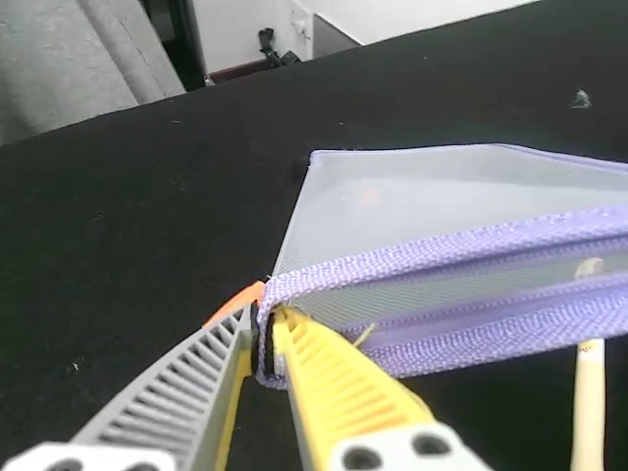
what depth is the spot at pixel (139, 30) at -> 56.1cm.
How much farther away does the spot at pixel (308, 91) sit than the spot at pixel (64, 280)? -> 11.7cm.
How far away does the spot at pixel (287, 154) sit from the point where this was shot? -> 32.7cm.
Which one is deeper in the image, the spot at pixel (65, 423) or the spot at pixel (624, 82)? -> The spot at pixel (624, 82).
How far is the spot at pixel (565, 412) from where the picture was taken? -> 20.1cm.
What's the length of the vector from the spot at pixel (287, 154) to the spot at pixel (65, 423)? -> 21.2cm.
